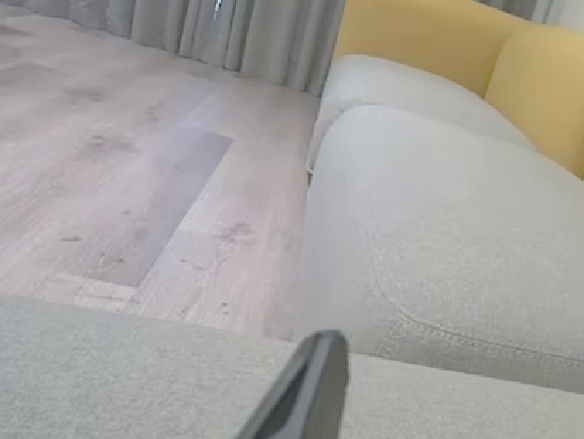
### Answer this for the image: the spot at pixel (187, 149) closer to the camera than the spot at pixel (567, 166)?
nope

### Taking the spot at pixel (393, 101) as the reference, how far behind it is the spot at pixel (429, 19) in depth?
98 centimeters

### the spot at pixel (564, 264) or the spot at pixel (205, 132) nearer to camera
the spot at pixel (564, 264)

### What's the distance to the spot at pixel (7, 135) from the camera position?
186 centimeters

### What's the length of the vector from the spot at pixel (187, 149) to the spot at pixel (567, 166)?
107 centimeters

